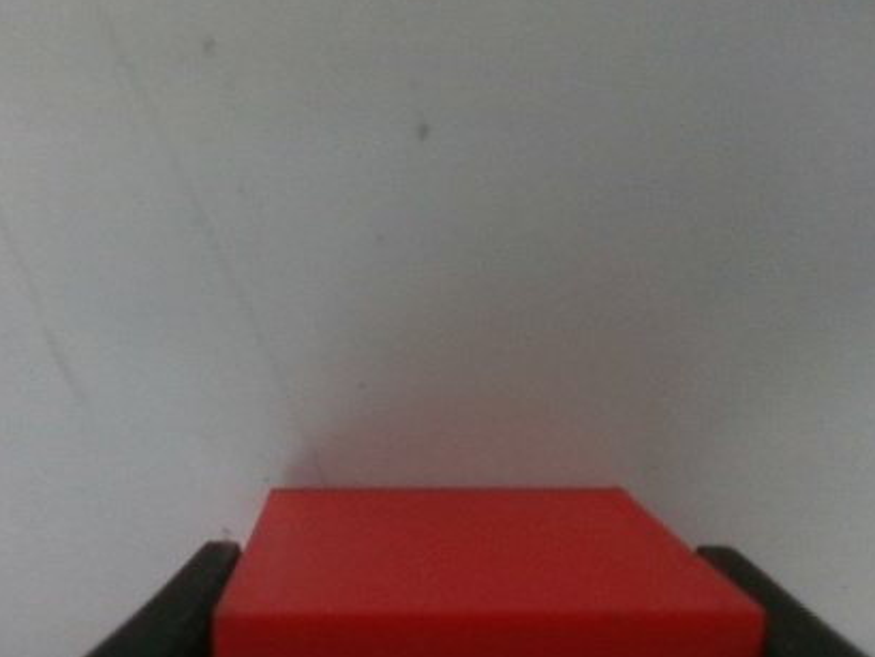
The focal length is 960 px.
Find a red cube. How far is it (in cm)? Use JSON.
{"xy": [456, 621], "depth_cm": 9.0}
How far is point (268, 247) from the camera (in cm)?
13.2
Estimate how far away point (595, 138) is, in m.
0.129
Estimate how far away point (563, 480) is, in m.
0.137
